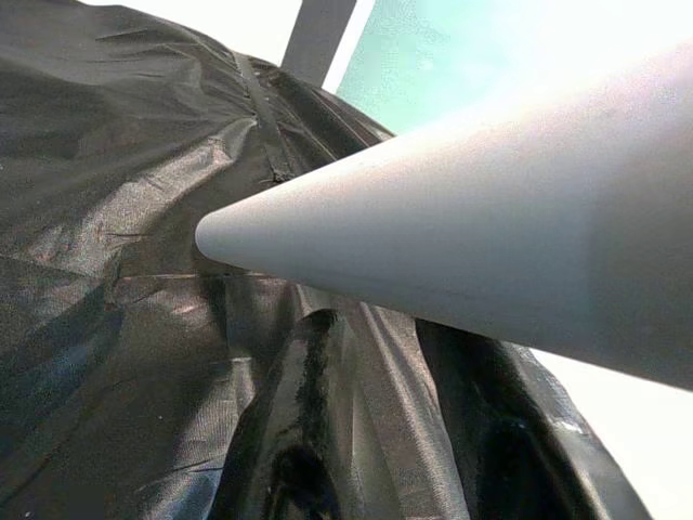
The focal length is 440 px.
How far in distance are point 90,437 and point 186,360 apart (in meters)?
0.029

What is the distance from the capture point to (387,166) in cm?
6.9

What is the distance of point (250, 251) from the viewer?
0.308 feet

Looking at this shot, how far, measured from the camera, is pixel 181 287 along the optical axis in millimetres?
140

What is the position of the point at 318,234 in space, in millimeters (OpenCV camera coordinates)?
(-5, -4, 76)

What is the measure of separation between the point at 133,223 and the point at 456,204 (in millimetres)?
122

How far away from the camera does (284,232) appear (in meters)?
0.083

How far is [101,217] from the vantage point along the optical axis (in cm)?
14.2

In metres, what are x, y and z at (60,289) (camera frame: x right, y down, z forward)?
(-0.081, 0.009, 0.122)

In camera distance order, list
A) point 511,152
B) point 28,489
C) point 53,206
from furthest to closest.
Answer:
point 53,206
point 28,489
point 511,152

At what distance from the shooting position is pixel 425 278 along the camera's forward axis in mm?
64

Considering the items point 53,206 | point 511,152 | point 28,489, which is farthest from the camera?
point 53,206

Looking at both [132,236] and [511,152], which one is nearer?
[511,152]

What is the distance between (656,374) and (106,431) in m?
0.115

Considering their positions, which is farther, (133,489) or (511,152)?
(133,489)

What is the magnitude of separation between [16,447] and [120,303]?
4.2cm

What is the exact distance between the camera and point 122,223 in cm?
14.4

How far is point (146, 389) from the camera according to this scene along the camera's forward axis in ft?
0.383

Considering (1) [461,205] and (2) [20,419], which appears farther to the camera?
(2) [20,419]

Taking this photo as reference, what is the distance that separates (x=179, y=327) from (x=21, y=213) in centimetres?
5.8

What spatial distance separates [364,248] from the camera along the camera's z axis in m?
0.069

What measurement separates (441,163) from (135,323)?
0.104 metres

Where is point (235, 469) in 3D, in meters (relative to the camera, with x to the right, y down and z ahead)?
(-0.016, 0.030, 0.061)
